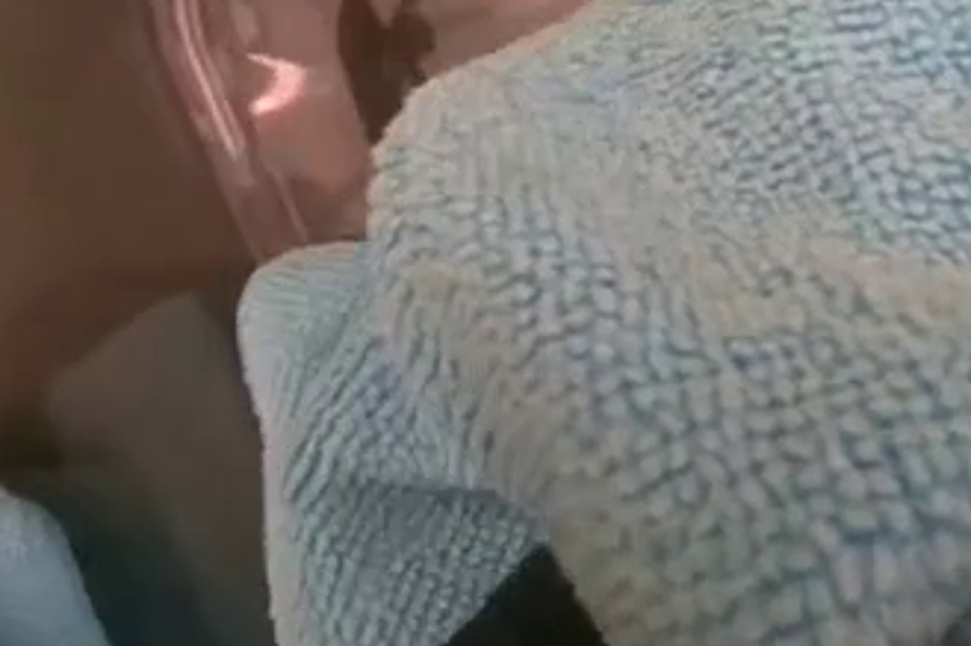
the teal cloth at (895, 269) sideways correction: 13 millimetres right
